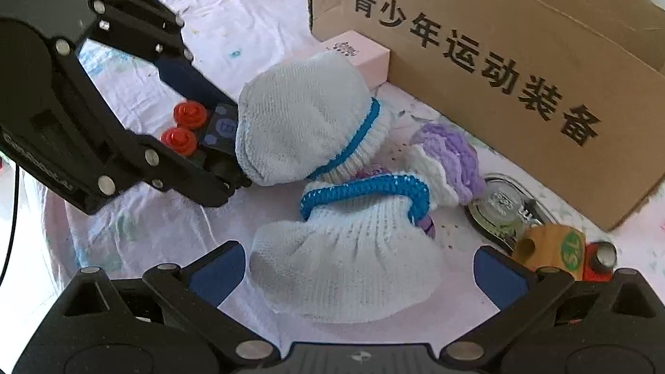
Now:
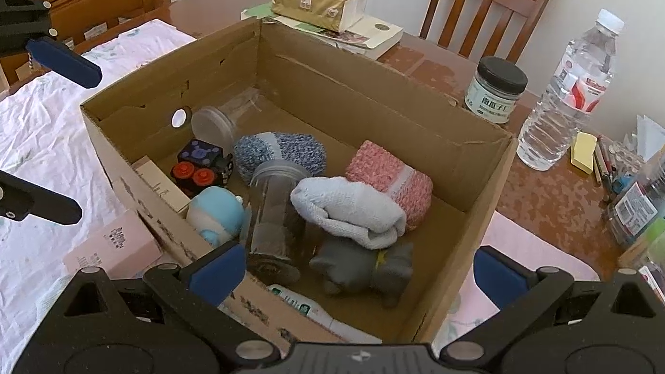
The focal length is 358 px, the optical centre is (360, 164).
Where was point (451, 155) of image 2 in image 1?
[632, 41]
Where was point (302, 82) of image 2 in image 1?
out of view
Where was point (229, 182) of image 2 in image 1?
hidden
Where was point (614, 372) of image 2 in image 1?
on the gripper
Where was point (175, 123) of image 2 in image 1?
out of view
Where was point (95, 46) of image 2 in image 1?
out of view
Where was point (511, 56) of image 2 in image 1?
hidden
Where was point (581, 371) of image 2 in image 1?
on the gripper
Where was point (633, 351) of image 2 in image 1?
on the gripper
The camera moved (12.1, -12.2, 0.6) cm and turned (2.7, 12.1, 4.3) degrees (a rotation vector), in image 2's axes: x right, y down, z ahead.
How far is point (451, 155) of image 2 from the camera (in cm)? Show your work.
In image 1: (632, 41)
Lens distortion: too large to triangulate
Depth ~ 32.0 cm
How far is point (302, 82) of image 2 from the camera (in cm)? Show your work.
In image 1: out of view, so can't triangulate
Depth ~ 37.3 cm
